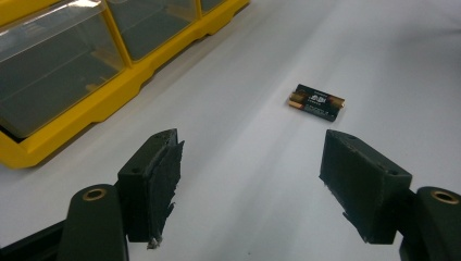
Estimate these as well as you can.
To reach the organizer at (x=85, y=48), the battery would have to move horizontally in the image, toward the left.
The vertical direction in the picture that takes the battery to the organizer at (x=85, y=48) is up.
